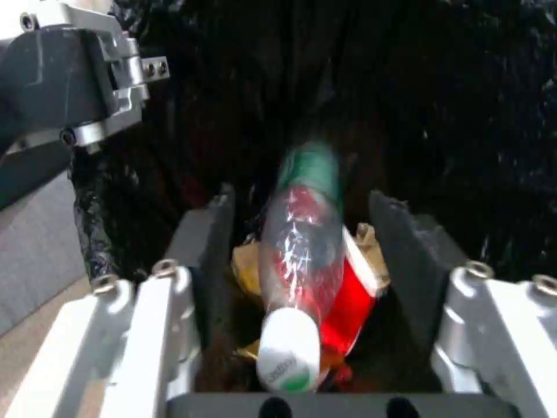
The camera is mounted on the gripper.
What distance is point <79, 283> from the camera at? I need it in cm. Approximately 56.5 cm
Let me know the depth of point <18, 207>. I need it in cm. Approximately 44.6 cm
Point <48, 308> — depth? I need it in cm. Approximately 53.8 cm
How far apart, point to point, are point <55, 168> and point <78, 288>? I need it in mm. Approximately 204 mm
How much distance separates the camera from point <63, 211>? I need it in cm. Approximately 49.3 cm
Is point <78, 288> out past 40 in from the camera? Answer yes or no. No
